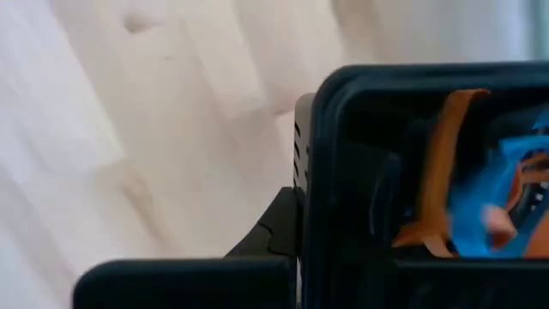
1. Depth-wise, the point at 77,76 or the point at 348,45: which comes first?
point at 77,76
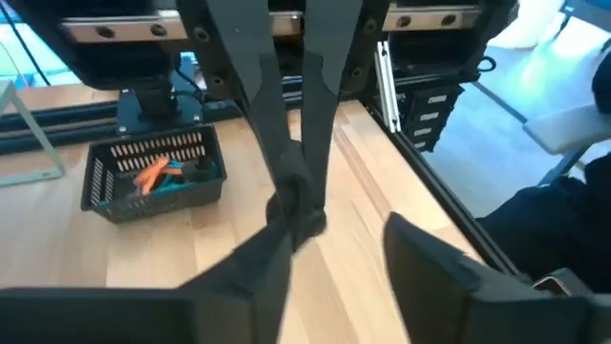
2. Depth-wise, the point at 364,62 or the point at 258,260: which comes first?
point at 258,260
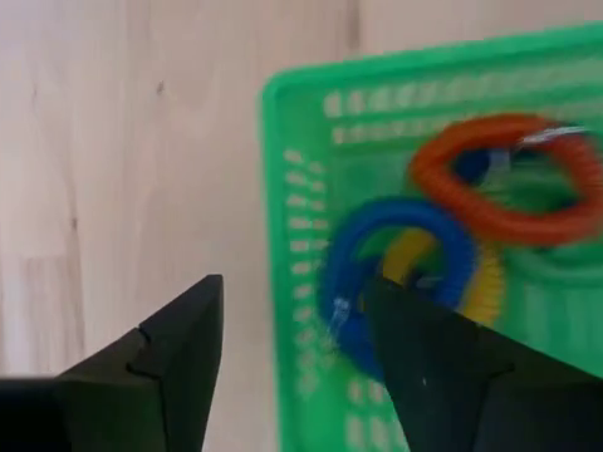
3. Depth-wise, the point at 431,334 or the point at 358,152: which comes first?
point at 431,334
